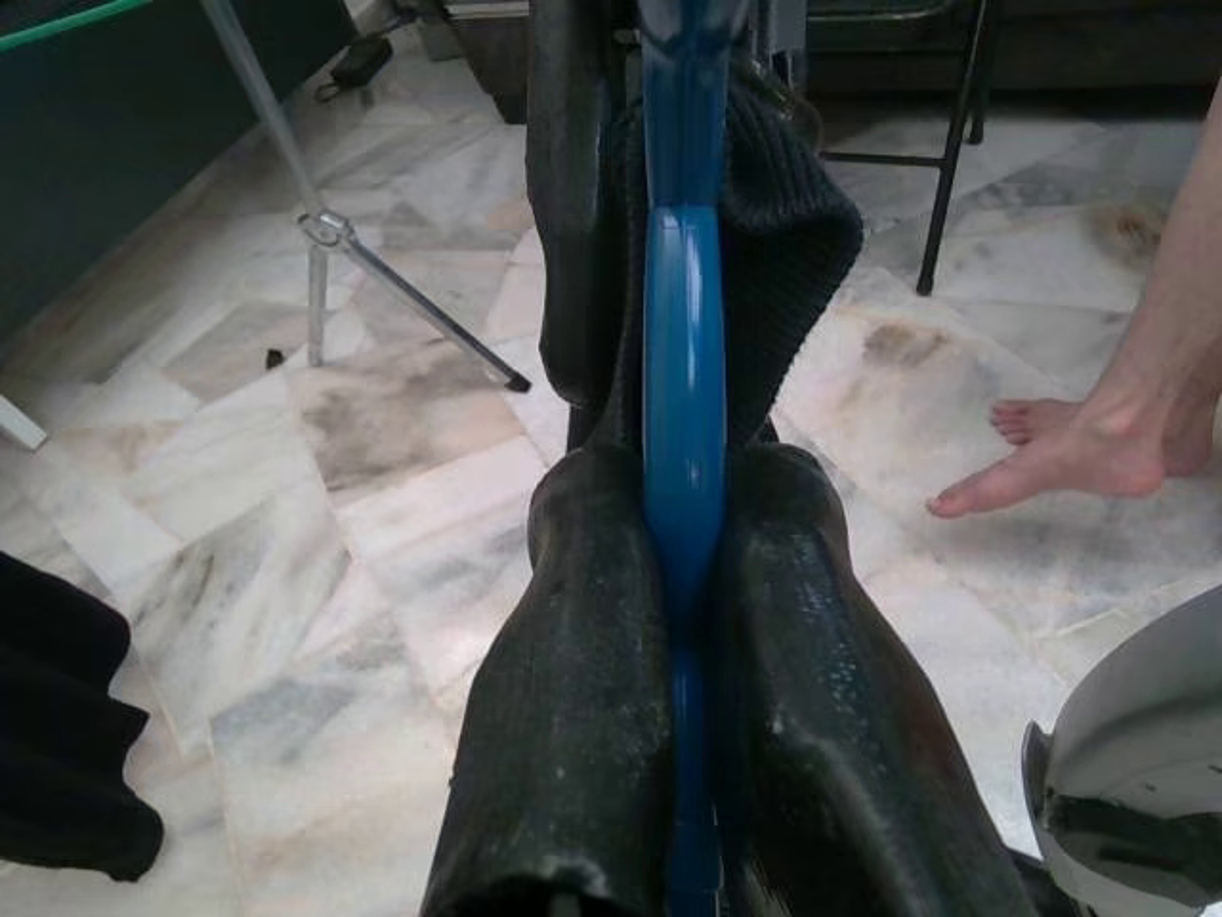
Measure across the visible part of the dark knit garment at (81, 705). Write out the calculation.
Physical size ≈ 31.2 cm
Endpoints: (81, 591), (81, 868)
Size in the image = 868 - 591 = 277 px
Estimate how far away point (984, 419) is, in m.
0.978
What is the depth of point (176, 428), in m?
1.313
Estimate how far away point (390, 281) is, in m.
1.102
